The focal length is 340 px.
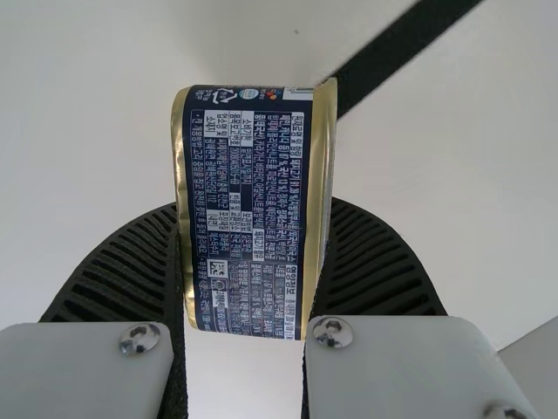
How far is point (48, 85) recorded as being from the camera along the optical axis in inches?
7.27

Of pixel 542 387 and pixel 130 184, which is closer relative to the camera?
pixel 130 184

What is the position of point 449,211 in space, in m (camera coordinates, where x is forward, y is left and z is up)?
(0.264, -0.132, -0.002)

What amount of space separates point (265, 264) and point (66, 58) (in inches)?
6.54

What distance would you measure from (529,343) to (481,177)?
0.224 meters

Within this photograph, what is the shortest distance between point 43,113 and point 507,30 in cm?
27.8

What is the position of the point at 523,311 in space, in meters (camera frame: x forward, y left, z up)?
(0.336, -0.242, -0.101)

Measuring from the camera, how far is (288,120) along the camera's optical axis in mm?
89

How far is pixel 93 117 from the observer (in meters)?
0.196

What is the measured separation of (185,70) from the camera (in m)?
0.192

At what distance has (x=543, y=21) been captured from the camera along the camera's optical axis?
20.7 cm

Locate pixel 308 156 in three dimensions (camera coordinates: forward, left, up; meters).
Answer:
(0.091, -0.008, 0.014)

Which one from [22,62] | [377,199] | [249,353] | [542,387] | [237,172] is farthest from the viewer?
[542,387]

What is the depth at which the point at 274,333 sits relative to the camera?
4.26 inches

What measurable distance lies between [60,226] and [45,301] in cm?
6.6

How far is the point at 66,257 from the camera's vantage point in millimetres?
233

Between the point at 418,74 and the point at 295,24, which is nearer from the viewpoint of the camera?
the point at 295,24

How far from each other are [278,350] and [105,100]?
0.812 ft

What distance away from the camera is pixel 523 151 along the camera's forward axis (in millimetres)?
248

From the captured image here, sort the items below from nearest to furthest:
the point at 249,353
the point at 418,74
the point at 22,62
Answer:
the point at 22,62, the point at 418,74, the point at 249,353

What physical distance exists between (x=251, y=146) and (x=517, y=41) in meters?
0.214

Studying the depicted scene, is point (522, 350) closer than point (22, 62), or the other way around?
point (22, 62)

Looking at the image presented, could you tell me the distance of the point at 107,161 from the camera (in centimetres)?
20.8
